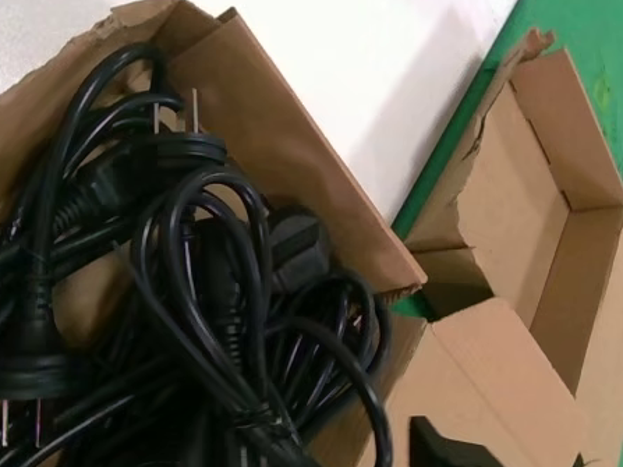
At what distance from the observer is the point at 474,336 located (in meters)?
0.33

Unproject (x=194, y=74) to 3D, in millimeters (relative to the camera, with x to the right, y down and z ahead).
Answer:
(-53, -73, 246)

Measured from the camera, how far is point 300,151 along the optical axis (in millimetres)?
263

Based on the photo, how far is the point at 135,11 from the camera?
0.21 metres

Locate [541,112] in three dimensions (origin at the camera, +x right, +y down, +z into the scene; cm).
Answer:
(20.7, -11.0, 50.7)

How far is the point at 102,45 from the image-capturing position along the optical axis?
20.0 cm

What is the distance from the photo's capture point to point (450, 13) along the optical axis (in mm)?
463

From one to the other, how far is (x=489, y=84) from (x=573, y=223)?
209 mm

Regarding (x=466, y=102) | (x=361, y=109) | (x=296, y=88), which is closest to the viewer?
(x=296, y=88)

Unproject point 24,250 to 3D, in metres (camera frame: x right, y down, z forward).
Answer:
(-0.101, 0.006, 0.185)

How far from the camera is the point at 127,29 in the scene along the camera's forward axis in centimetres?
20.7

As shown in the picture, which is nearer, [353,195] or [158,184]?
[158,184]

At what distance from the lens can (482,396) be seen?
33.2 cm

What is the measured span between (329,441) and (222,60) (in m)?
0.19

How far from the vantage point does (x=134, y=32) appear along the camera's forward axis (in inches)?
8.39

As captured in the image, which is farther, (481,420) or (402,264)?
(481,420)

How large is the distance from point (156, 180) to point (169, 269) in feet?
0.21

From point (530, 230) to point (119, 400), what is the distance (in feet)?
1.35

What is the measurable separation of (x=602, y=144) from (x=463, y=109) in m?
0.15

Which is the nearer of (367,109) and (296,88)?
(296,88)

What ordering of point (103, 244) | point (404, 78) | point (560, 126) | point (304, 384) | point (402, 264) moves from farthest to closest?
1. point (560, 126)
2. point (404, 78)
3. point (402, 264)
4. point (304, 384)
5. point (103, 244)

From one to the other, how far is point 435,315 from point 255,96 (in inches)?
8.38

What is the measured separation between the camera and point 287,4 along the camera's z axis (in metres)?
0.33
